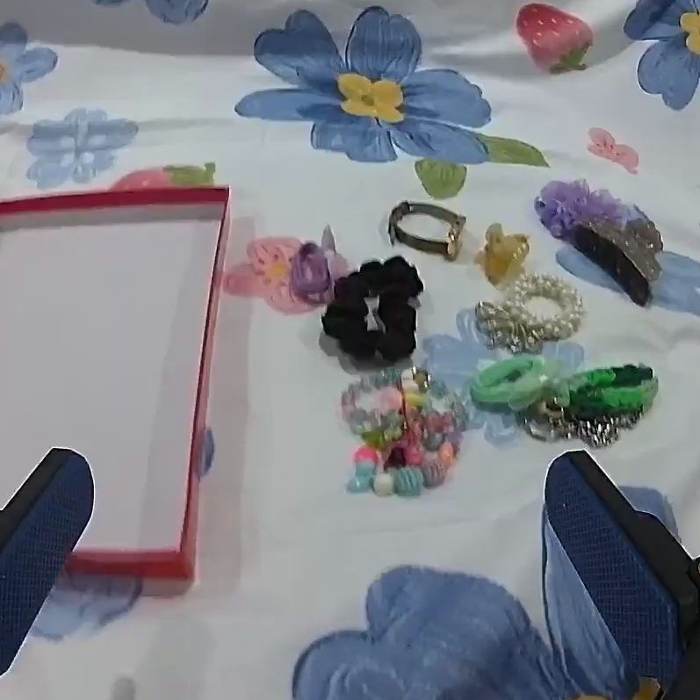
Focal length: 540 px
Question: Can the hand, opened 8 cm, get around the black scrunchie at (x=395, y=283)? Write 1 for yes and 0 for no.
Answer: 1

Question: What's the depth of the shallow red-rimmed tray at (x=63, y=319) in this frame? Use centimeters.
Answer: 32.0 cm

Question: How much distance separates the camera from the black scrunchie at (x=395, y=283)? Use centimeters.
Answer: 33.5 cm

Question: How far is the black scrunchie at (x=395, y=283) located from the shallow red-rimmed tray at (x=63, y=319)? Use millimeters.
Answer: 212 mm

